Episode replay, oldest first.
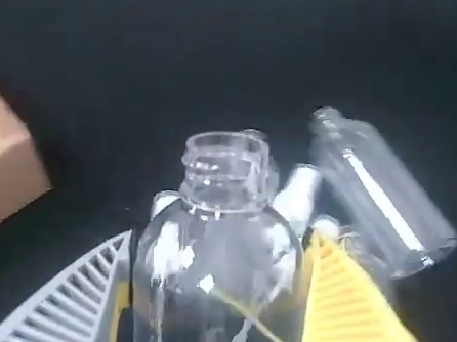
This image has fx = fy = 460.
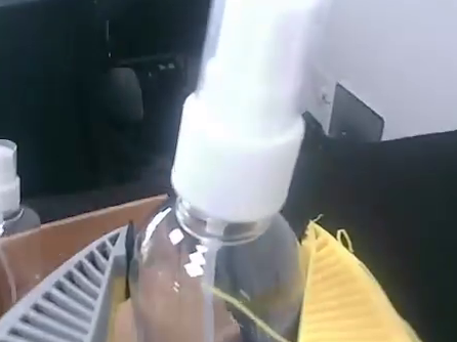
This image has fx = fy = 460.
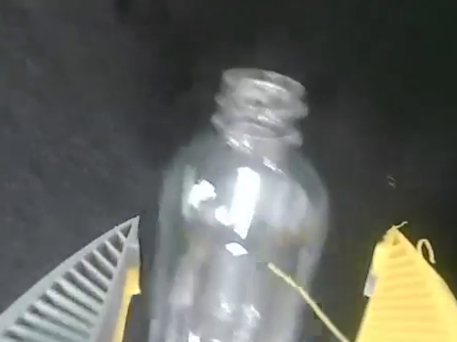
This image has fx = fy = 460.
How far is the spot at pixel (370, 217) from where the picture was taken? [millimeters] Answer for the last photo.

156

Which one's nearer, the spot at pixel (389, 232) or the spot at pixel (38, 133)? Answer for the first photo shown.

spot at pixel (389, 232)

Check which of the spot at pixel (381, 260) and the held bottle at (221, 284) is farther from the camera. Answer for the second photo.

spot at pixel (381, 260)

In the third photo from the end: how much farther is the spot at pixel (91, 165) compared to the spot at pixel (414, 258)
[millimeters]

54

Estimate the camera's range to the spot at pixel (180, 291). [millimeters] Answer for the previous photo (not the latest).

108

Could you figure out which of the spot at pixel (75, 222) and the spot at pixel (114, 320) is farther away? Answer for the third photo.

spot at pixel (75, 222)

